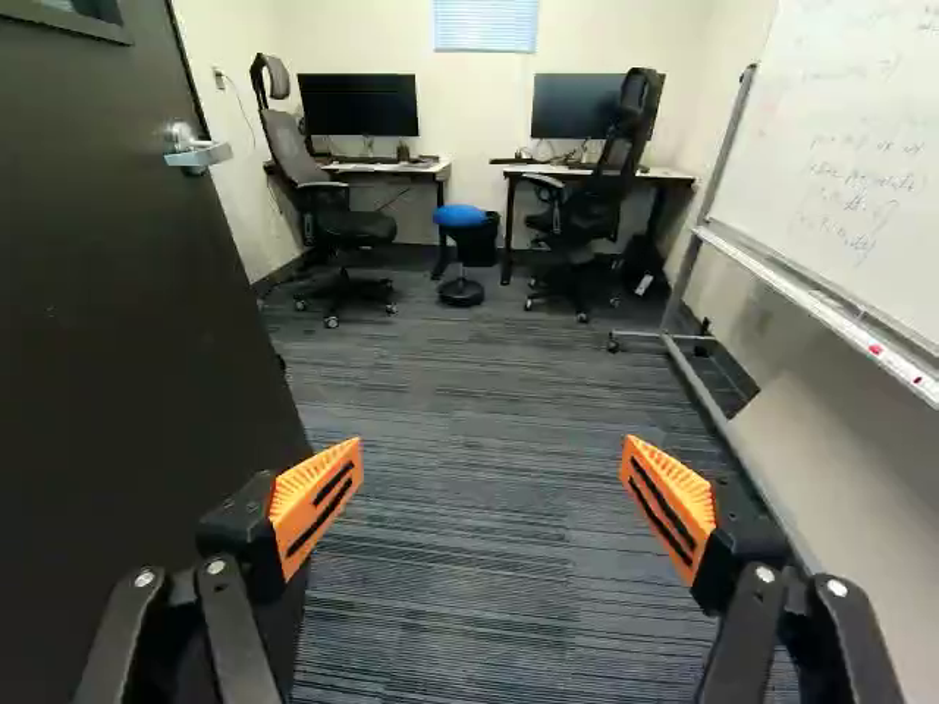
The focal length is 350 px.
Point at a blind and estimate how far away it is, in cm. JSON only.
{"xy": [486, 22], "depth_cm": 230.8}
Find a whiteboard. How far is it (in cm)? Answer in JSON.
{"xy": [850, 160], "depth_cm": 85.5}
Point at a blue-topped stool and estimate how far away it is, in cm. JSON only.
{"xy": [461, 214], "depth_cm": 207.0}
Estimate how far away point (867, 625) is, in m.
0.086
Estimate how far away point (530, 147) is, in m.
2.659
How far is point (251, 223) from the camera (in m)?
2.358
